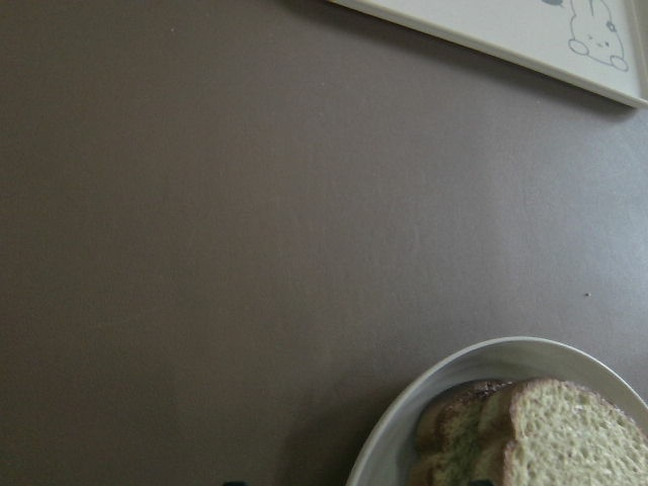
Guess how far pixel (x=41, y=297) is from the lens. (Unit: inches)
7.0 inches
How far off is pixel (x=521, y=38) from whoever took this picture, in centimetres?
31.6 centimetres
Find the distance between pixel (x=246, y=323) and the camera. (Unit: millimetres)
201 millimetres
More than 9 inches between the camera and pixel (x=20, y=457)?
no
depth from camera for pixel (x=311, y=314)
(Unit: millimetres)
213 millimetres
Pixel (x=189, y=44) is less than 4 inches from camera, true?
no
